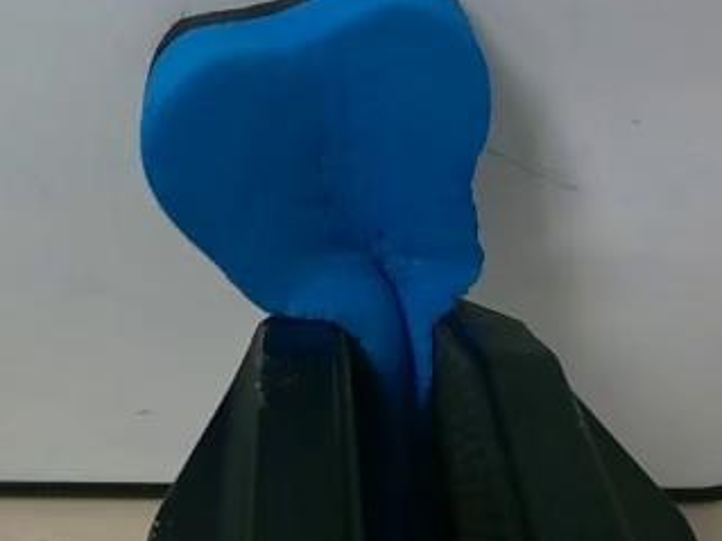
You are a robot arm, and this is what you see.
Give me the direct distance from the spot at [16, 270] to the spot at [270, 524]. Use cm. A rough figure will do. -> 6 cm
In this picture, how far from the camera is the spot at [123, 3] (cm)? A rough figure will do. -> 9 cm
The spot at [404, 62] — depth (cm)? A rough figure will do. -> 8 cm
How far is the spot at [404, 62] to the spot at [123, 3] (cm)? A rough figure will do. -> 3 cm
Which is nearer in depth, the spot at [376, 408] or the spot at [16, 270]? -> the spot at [376, 408]
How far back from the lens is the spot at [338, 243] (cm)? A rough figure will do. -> 9 cm
